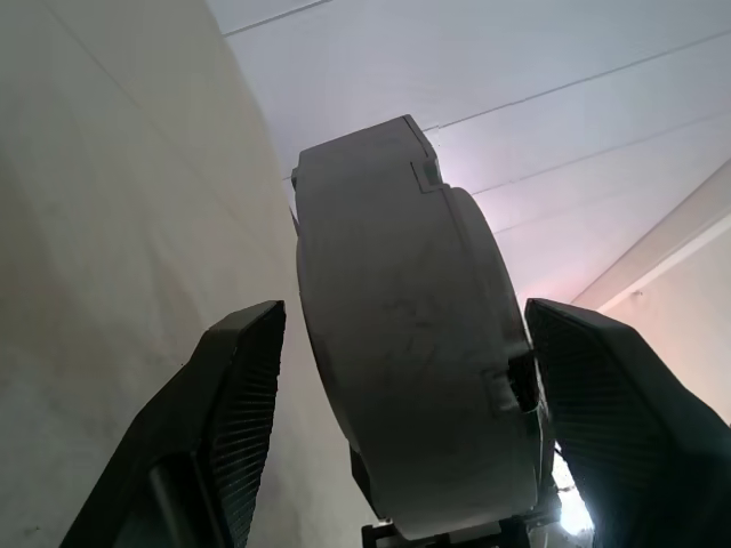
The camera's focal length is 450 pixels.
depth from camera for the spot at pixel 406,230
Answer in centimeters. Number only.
9.2
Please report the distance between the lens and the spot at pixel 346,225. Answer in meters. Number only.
0.096
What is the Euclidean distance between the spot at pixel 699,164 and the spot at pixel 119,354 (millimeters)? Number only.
1211
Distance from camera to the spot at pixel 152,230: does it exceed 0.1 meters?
yes
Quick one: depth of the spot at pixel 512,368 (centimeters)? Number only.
8.1
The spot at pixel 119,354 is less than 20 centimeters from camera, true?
yes
